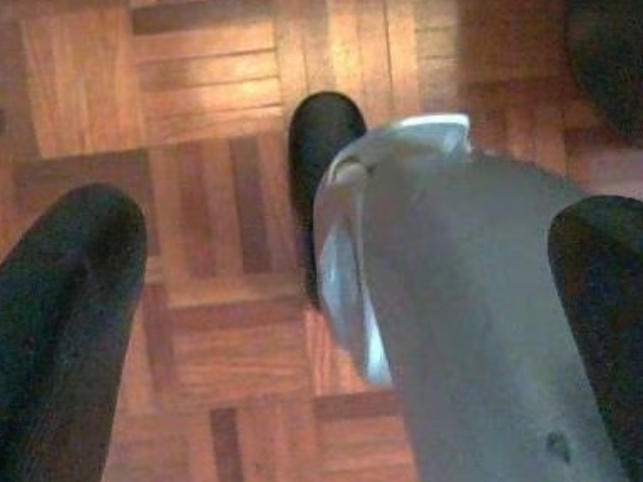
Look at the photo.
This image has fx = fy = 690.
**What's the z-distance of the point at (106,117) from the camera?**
60 cm.

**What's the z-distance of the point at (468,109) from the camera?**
61 cm.

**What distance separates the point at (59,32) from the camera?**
59 cm.

